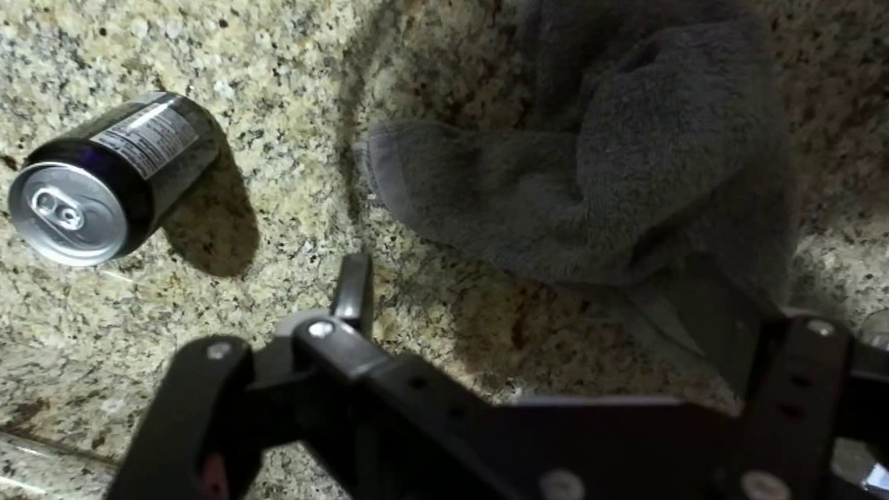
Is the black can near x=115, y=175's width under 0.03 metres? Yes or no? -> no
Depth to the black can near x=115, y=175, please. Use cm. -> 27 centimetres
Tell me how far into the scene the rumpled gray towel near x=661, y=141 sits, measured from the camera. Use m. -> 0.27 metres
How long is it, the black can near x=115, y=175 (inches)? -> 5 inches
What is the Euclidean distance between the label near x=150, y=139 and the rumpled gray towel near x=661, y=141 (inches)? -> 10 inches
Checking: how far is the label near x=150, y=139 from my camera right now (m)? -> 0.30 metres
